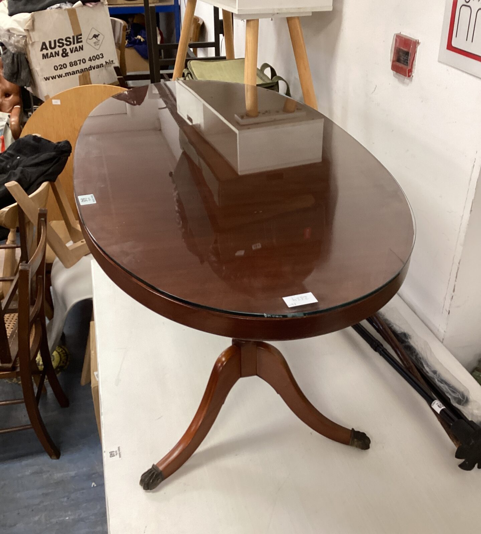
Query: What's the z-distance of the green fabric bag seen at (232,73) from the camera? Measure in feet.
Result: 8.5
Query: What's the range from the camera to the oval table with glass top seen at (240,231)? Measure in feet.
Result: 4.7
